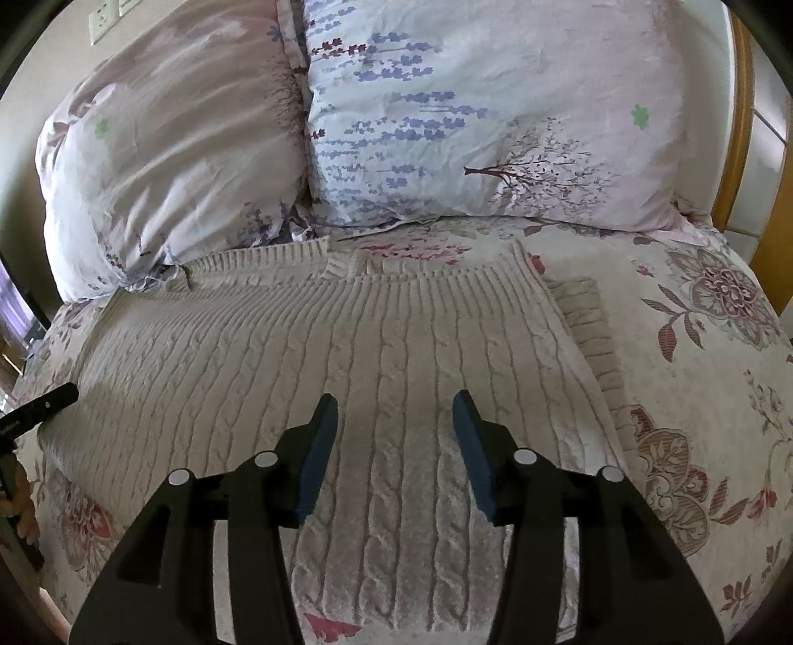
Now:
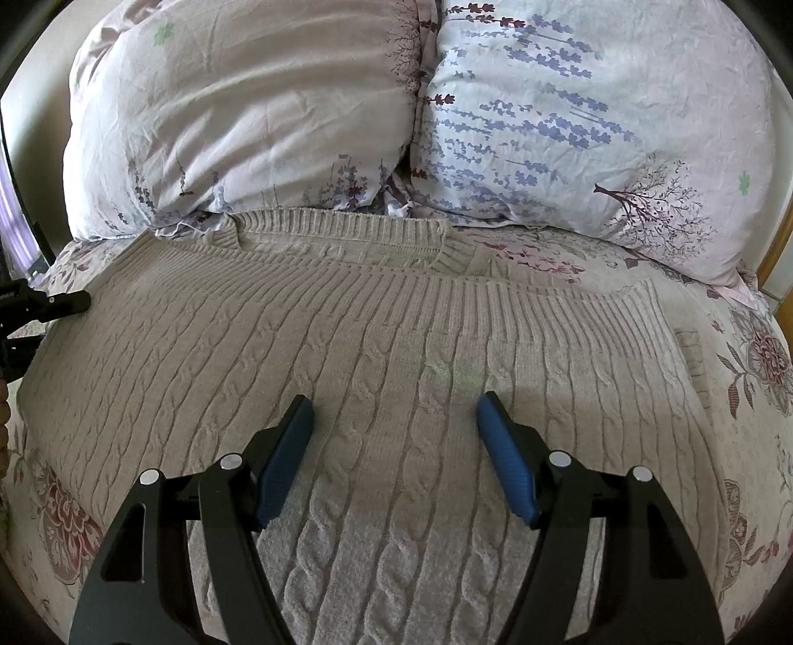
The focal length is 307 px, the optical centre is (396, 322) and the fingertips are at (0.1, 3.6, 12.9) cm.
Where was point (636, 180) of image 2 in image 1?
[506, 151]
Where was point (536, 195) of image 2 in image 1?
[409, 193]
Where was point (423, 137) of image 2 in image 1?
[313, 168]
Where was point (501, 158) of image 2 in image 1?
[371, 171]
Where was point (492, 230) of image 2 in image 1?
[385, 233]
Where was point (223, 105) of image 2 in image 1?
[157, 179]
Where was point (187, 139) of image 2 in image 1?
[136, 211]
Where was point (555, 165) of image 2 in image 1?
[420, 162]
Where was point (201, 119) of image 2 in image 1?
[144, 194]
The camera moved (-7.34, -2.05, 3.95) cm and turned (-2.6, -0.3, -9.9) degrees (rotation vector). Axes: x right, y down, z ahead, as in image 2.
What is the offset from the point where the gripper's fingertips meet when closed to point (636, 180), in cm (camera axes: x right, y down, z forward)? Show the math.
In image 1: (506, 151)
Lens distortion: too large to triangulate
Depth by eye ≈ 16.4 cm
Right of the camera ≈ 18.7 cm
Down from the camera ≈ -11.1 cm
From the fingertips = (right, down, depth) - fingertips = (18.7, -11.1, 16.4) - (0.1, 3.6, 12.9) = (18.6, -14.7, 3.5) cm
If I closed now, would that point be between the fingertips? no
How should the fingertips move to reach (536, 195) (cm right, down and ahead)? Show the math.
In image 1: (409, 193)
Lens distortion: too large to triangulate
Depth by eye ≈ 20.1 cm
Right of the camera ≈ 10.7 cm
Down from the camera ≈ -9.7 cm
From the fingertips = (right, down, depth) - fingertips = (10.7, -9.7, 20.1) - (0.1, 3.6, 12.9) = (10.6, -13.3, 7.2) cm
If I closed now, would that point be between the fingertips? no
